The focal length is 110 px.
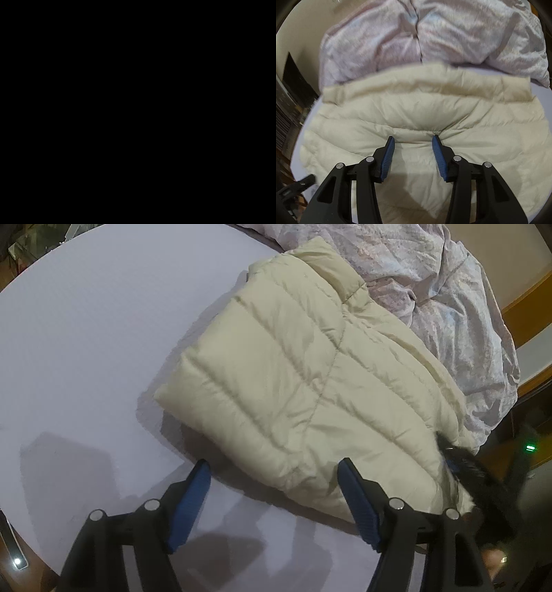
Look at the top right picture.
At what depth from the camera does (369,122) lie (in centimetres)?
13.8

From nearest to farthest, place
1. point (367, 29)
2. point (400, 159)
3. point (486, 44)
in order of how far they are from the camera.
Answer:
1. point (400, 159)
2. point (486, 44)
3. point (367, 29)

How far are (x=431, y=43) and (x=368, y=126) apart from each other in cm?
26.2

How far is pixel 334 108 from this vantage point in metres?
0.183

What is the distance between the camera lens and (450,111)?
119 mm

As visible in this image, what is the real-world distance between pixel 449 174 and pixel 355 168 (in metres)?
0.070

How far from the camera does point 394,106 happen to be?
13.2 cm

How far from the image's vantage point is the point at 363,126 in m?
0.134

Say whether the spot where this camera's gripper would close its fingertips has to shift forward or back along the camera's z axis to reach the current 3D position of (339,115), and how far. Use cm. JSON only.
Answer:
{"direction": "forward", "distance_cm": 3.0}

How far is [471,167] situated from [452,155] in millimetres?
20

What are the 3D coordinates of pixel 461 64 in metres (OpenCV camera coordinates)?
(0.144, -0.145, 0.278)

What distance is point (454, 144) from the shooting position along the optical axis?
0.109 m

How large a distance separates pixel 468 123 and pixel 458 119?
0.015 m

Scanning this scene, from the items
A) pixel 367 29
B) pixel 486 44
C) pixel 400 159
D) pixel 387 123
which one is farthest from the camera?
pixel 367 29

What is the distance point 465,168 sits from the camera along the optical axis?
61 mm

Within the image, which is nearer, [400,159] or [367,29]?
[400,159]

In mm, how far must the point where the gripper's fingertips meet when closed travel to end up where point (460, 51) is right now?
265

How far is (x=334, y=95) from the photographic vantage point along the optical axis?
20.1 cm

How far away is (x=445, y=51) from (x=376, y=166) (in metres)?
0.299

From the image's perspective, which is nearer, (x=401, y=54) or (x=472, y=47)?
(x=472, y=47)

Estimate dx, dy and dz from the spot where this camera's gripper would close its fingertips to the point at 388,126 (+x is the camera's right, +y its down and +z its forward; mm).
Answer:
(-34, -18, 3)

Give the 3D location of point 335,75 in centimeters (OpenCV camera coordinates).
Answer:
(-35.0, -16.2, 36.1)

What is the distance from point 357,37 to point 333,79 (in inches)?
9.02

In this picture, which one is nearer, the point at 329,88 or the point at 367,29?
the point at 329,88

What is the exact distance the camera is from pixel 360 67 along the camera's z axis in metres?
0.323

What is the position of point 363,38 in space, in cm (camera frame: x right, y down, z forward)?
(-17.3, -25.3, 27.2)

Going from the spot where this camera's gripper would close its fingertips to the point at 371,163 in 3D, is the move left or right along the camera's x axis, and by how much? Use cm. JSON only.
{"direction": "left", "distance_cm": 3.3}
